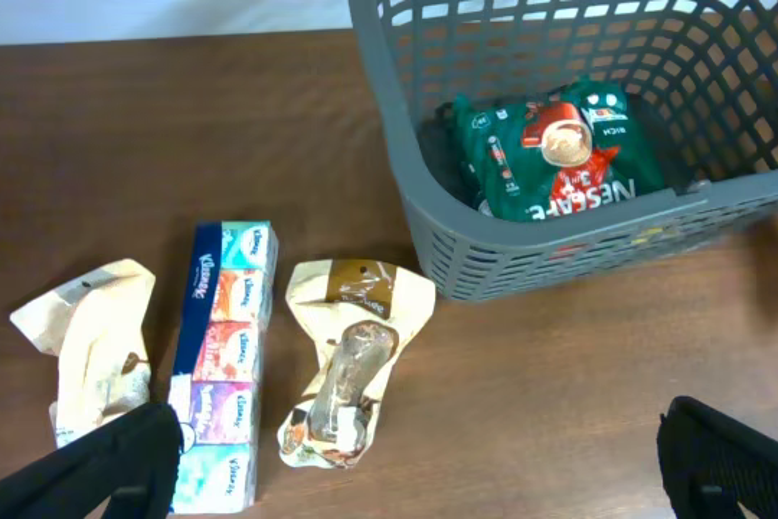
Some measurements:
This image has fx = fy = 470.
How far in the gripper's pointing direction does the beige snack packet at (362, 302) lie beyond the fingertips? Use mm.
330 millimeters or so.
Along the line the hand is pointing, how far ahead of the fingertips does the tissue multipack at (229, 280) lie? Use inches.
12.8 inches more.
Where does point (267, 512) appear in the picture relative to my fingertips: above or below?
Point (267, 512) appears below the fingertips in the picture.
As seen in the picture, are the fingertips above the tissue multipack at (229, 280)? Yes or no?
No.
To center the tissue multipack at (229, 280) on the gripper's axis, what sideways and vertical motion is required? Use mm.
To center the tissue multipack at (229, 280) on the tool axis, the gripper moves 198 millimeters to the left and 143 millimeters down.
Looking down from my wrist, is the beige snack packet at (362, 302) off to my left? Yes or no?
Yes.
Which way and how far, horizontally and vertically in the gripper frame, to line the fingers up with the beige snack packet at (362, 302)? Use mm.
Shift 72 millimeters to the left and 170 millimeters down.
